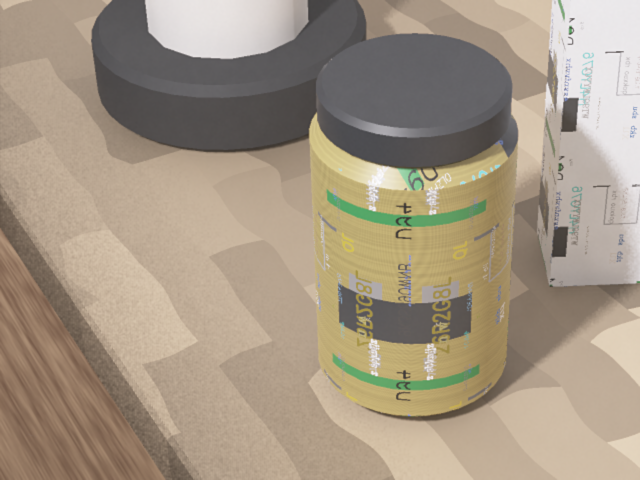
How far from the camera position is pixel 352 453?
1.760ft

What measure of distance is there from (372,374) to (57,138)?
23.7 centimetres

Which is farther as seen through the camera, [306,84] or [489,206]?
[306,84]

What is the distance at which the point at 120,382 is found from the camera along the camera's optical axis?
22.96 inches

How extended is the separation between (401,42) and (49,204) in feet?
0.688

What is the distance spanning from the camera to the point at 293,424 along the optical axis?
549mm

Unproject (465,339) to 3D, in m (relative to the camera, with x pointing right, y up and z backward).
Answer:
(0.050, -0.034, -0.526)

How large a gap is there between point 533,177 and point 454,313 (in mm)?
166

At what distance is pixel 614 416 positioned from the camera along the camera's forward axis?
1.795 feet

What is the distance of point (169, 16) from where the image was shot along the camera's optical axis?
0.686 metres

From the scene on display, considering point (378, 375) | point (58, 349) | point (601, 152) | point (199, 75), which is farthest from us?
point (58, 349)

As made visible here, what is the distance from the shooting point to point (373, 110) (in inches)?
19.10

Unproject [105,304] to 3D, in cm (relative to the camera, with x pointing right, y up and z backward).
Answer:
(-8.4, -2.5, -60.7)

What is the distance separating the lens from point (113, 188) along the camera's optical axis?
671 mm

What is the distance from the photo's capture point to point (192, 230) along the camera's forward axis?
64.4cm

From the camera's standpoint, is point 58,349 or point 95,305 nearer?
point 95,305

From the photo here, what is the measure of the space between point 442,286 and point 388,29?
11.57 inches
